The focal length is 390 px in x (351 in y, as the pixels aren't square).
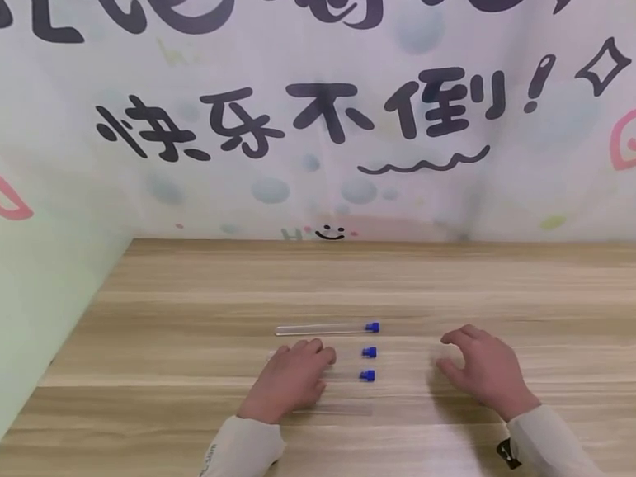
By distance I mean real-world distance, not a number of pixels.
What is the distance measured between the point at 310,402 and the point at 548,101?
528 millimetres

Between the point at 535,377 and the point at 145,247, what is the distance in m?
0.724

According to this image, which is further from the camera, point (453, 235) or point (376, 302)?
point (453, 235)

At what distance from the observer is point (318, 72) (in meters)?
0.492

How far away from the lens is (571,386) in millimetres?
504

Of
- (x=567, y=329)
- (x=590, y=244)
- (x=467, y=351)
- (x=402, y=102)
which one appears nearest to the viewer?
(x=467, y=351)

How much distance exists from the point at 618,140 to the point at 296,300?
575 mm

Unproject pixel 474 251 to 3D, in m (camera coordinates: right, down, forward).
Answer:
(0.294, 0.027, 0.706)

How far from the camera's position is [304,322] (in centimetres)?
63.8

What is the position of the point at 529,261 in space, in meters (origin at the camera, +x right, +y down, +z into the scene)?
(0.389, 0.047, 0.673)

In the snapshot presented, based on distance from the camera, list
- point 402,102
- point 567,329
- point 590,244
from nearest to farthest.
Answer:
1. point 402,102
2. point 567,329
3. point 590,244

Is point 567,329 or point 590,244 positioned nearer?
point 567,329

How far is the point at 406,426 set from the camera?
506 mm

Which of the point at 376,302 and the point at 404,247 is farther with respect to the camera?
the point at 404,247

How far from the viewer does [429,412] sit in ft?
1.694

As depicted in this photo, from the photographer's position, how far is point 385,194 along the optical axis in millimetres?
649

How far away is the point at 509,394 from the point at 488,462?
0.437ft

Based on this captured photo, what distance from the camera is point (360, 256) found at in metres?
0.725

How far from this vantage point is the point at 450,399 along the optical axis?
524 mm

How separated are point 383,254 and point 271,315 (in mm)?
230

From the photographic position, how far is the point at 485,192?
614 mm

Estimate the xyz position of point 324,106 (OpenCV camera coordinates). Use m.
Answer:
(0.010, -0.192, 0.528)

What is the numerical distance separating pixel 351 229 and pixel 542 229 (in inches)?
14.02
